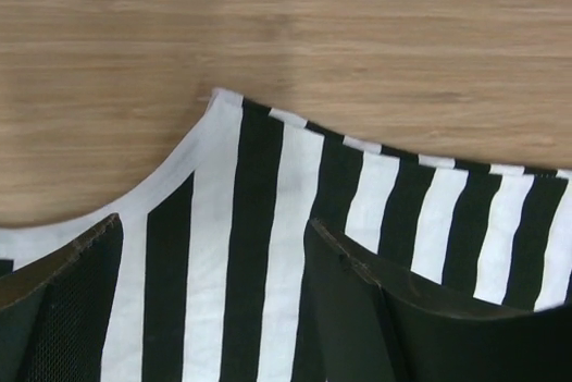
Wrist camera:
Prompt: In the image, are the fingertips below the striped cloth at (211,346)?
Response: No.

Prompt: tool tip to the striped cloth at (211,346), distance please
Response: It measures 93mm.

